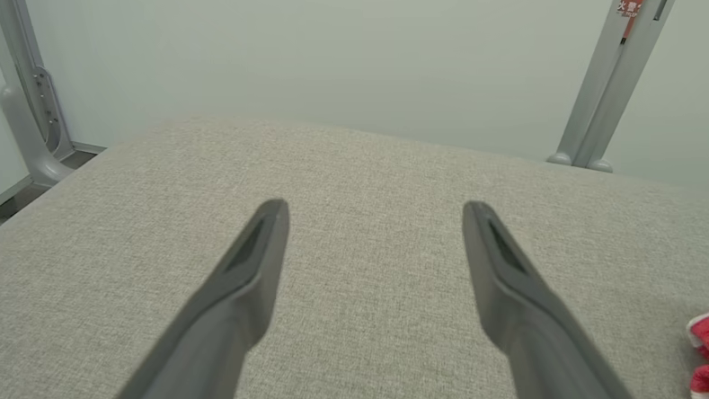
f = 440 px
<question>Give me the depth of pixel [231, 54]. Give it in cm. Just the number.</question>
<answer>75.1</answer>
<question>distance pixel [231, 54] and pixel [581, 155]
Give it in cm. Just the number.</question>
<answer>61.6</answer>
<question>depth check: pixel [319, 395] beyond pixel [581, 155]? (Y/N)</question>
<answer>N</answer>
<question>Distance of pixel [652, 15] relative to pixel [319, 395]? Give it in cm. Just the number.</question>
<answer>66.7</answer>
